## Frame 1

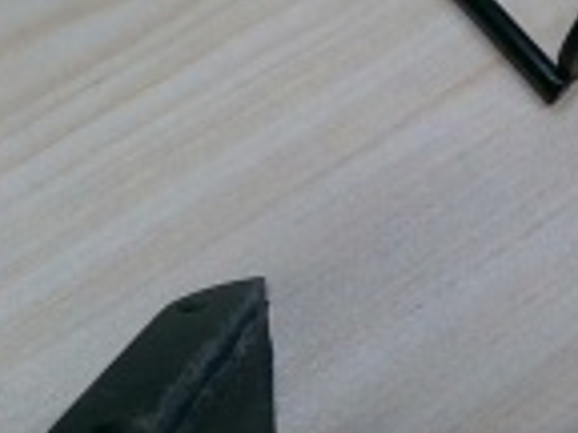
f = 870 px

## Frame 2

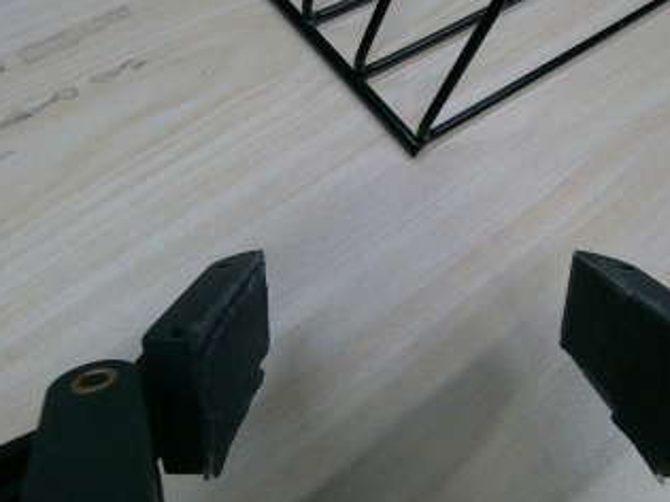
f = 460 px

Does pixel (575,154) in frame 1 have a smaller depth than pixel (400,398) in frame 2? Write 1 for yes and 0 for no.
0
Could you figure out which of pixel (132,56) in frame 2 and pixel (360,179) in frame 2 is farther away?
pixel (132,56) in frame 2
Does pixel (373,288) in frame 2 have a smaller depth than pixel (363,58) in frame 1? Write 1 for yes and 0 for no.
1
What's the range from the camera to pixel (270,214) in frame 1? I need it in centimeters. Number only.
14.3
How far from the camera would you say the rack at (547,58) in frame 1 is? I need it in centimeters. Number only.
14.7
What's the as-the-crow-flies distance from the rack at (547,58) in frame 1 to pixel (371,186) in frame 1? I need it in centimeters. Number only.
3.9
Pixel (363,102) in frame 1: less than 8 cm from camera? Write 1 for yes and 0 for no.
0
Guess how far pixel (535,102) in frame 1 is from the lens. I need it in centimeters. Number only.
14.6
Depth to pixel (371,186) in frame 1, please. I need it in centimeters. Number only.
14.2
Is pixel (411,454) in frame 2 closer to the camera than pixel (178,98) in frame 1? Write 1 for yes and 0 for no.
1
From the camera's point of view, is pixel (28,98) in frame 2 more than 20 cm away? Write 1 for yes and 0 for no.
0
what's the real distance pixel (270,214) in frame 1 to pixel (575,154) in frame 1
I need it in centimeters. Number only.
5.1
